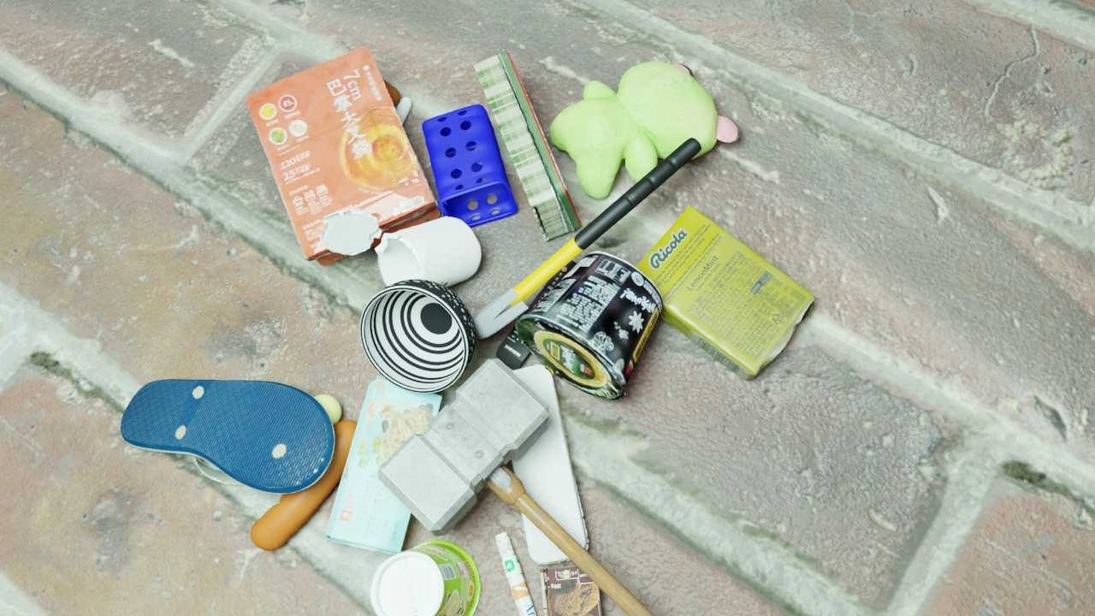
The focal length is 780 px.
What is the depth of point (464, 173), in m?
0.894
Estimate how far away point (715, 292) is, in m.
0.850
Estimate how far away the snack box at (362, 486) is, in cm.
83.5
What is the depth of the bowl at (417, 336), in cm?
82.5
